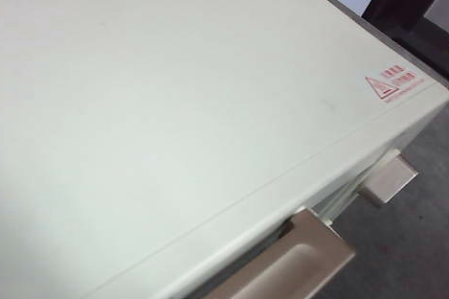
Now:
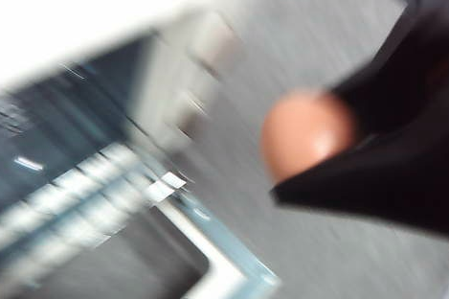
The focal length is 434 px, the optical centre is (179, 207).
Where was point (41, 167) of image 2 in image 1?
hidden
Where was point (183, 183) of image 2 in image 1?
out of view
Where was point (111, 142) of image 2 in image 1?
hidden
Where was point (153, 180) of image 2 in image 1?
out of view
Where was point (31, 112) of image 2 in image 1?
hidden
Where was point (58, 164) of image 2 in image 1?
hidden
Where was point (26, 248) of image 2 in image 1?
out of view
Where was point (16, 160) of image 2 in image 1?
hidden
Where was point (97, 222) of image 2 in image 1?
out of view
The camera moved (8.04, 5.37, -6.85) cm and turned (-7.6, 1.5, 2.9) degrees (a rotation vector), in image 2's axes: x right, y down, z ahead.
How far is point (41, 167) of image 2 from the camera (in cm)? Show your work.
In image 1: hidden, so can't triangulate
Estimated depth ≈ 40.1 cm
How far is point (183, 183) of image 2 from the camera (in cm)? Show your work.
In image 1: out of view, so can't triangulate
Estimated depth ≈ 45.6 cm
